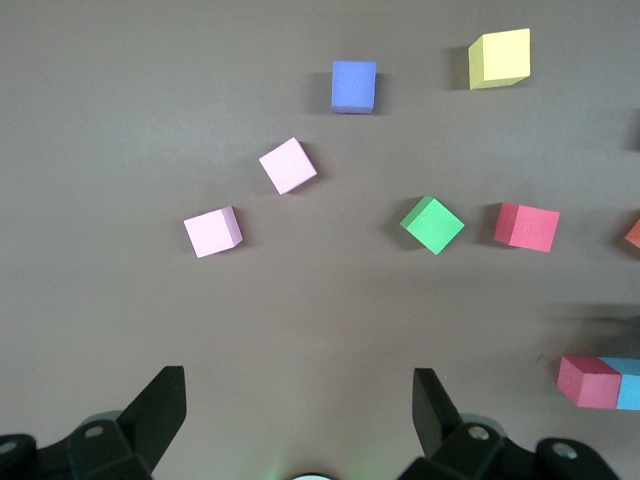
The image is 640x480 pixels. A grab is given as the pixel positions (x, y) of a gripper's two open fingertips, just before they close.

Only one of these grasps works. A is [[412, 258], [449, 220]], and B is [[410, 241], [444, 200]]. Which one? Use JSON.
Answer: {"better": "B", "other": "finger_hits_object"}

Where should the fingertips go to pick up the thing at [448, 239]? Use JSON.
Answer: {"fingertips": [[409, 240], [447, 203]]}

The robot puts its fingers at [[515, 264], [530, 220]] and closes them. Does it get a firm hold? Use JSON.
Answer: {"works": false, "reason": "finger_hits_object"}

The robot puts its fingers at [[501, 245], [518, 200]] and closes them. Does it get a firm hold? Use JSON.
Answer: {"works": true}

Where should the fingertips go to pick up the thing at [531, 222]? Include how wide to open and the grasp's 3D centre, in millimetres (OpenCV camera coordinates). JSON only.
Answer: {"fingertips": [[519, 249], [529, 201]], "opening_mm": 75, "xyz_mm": [310, -28, 594]}

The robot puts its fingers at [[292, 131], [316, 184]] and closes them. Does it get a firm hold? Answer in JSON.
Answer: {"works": true}

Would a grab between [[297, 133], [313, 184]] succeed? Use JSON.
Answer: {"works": true}

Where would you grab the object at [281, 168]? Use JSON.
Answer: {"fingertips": [[267, 180], [313, 152]]}

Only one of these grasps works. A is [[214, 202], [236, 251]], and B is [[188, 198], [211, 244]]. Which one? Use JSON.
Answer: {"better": "A", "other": "finger_hits_object"}

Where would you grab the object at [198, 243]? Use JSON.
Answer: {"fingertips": [[210, 203], [221, 257]]}

